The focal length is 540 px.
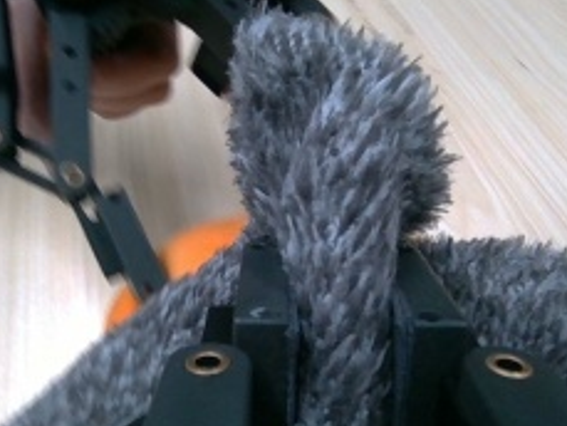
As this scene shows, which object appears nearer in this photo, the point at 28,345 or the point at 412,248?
the point at 412,248

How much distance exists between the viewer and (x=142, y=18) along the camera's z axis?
0.166m

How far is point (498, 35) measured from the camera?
390 mm

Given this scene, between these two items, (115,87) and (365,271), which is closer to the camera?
(365,271)

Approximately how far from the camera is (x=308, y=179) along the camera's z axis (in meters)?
0.082

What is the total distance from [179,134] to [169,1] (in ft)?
0.499

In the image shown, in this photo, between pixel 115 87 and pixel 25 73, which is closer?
pixel 25 73

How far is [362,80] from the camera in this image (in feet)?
0.272

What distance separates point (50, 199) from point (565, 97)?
1.025 ft

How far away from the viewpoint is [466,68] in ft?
1.192

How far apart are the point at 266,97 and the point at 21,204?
229 millimetres

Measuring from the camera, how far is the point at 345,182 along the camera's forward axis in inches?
3.09

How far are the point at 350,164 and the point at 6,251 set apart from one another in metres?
0.228

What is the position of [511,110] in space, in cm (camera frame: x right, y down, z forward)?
(13.9, -6.2, 33.4)

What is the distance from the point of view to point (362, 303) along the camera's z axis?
0.076 meters

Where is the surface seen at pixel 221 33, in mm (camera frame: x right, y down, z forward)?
(-19, -55, 168)

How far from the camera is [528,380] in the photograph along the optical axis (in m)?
0.064

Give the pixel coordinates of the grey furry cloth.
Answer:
(342, 174)
